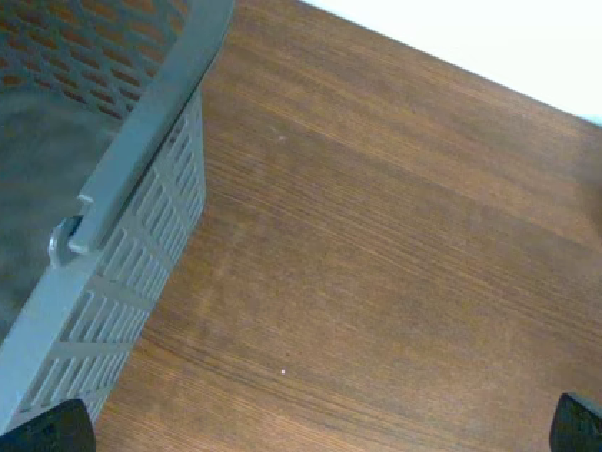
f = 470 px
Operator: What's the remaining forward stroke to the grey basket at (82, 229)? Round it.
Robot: 0.11 m.
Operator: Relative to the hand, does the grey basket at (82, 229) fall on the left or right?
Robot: Left.
